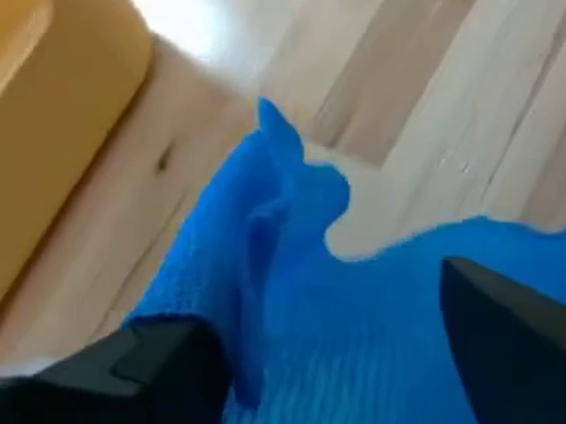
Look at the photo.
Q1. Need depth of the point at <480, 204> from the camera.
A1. ~19.7 centimetres.

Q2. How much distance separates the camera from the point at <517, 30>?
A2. ~21.5 centimetres.

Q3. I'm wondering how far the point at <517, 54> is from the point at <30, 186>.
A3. ~24.4 centimetres.

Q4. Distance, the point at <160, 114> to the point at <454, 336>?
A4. ~23.4 centimetres.

